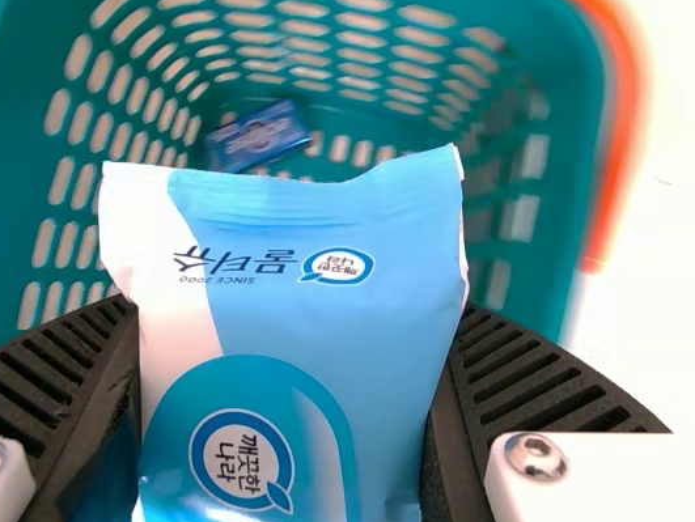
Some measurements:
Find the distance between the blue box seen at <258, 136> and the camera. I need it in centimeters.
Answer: I'd say 38 cm.
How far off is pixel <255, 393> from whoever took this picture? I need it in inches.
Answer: 4 in.
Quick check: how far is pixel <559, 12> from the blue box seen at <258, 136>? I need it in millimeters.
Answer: The distance is about 227 mm.
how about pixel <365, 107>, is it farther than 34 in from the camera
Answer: No
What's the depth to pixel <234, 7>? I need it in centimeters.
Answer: Looks like 29 cm.
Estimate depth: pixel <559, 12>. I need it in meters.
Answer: Roughly 0.21 m from the viewpoint.
